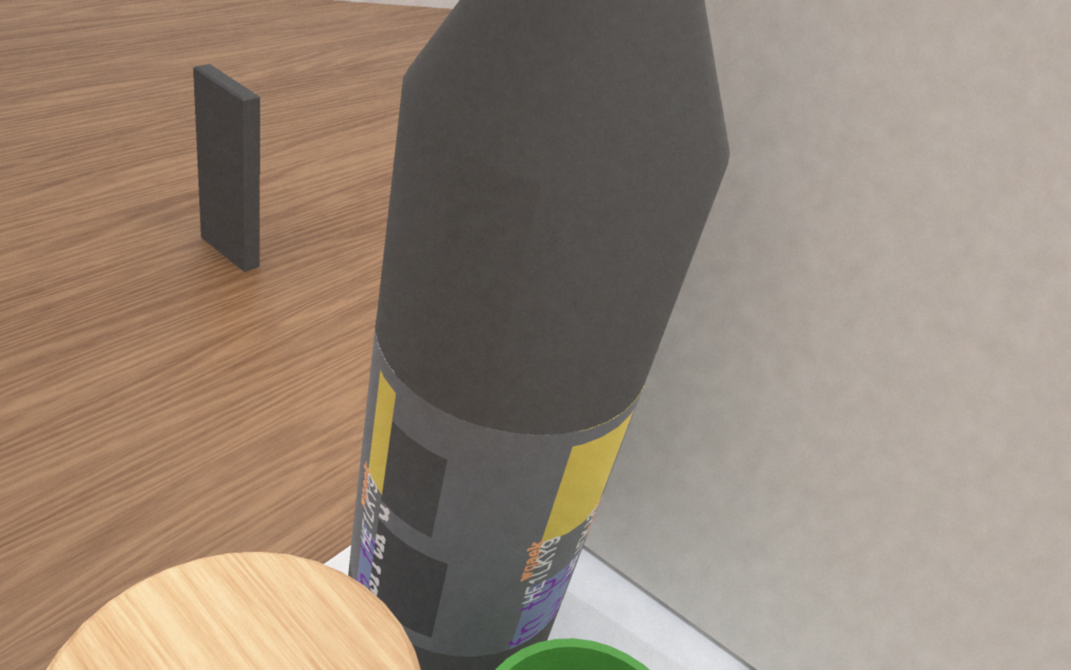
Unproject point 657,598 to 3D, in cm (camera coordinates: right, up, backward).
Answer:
(5.7, -12.2, -39.2)

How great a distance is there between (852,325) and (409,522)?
0.158 meters

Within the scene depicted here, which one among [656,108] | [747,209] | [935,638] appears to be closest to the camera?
[656,108]

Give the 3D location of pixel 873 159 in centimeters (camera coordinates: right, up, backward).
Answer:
(10.1, 5.2, -25.2)

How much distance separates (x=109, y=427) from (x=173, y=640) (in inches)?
51.70

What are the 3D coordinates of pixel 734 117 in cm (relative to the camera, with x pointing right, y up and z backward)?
(6.4, 7.0, -27.3)

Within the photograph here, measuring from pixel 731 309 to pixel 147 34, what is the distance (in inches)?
105.96

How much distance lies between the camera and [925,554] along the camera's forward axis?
297 mm

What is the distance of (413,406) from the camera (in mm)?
243

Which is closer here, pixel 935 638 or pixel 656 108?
pixel 656 108

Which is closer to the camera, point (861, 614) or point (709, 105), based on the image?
point (709, 105)

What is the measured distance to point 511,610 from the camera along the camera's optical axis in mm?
293

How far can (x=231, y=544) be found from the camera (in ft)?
4.038

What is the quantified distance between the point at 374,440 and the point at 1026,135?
208 millimetres

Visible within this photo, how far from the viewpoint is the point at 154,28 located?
256.7 cm

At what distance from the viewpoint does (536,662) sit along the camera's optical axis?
0.268 meters

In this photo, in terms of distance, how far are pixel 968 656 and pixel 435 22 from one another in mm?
3127

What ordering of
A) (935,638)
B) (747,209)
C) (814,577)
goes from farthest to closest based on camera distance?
(814,577) > (935,638) > (747,209)

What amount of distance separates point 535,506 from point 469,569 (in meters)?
0.036

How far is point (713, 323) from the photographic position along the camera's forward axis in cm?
31.0

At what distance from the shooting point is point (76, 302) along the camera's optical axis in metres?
1.561

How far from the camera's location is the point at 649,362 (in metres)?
0.248
